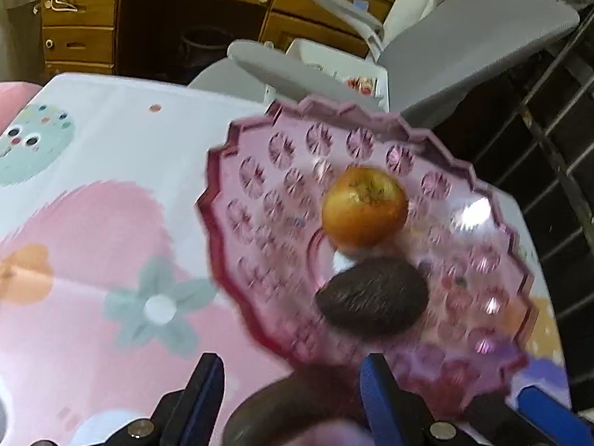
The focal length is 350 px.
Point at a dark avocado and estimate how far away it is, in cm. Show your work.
Location: (371, 297)
Edges: (332, 326), (420, 272)
Size in pixels = √((420 - 332)² + (326 - 272)²) = 103 px
Actual size ≈ 7.0 cm
Distance from the camera = focal length × actual size / size in pixels = 350 × 7.0 / 103 = 23.8 cm
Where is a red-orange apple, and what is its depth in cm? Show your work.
Location: (363, 206)
Edges: (333, 181), (391, 239)
Size in pixels = √((391 - 333)² + (239 - 181)²) = 82 px
Actual size ≈ 6.3 cm
Distance from the camera = focal length × actual size / size in pixels = 350 × 6.3 / 82 = 26.9 cm
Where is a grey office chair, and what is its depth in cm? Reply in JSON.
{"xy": [462, 42], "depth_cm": 44.3}
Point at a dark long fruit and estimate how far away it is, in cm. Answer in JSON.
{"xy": [277, 418], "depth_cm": 18.8}
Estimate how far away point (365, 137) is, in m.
0.303
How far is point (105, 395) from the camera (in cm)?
18.6
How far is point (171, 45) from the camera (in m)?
1.231
